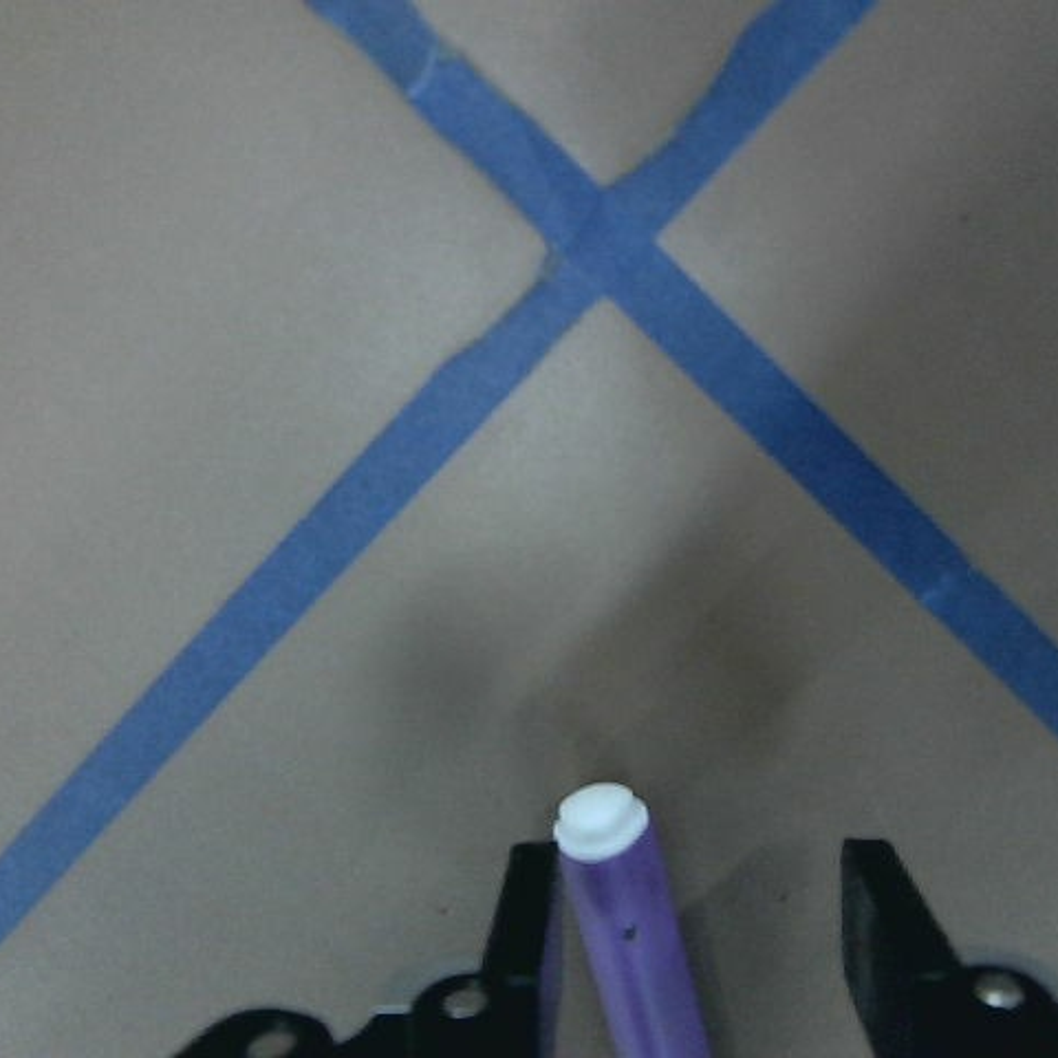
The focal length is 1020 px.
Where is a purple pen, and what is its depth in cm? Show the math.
Pixel: (611, 869)
Edge pixels: (582, 937), (674, 914)
Size in the image = √((674 - 582)² + (937 - 914)²) = 95 px
True size ≈ 1.5 cm
Distance = focal length · true size / size in the image = 1020 · 1.5 / 95 = 16.1 cm
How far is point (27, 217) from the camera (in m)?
0.143
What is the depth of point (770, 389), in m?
0.146
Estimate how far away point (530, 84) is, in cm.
13.6
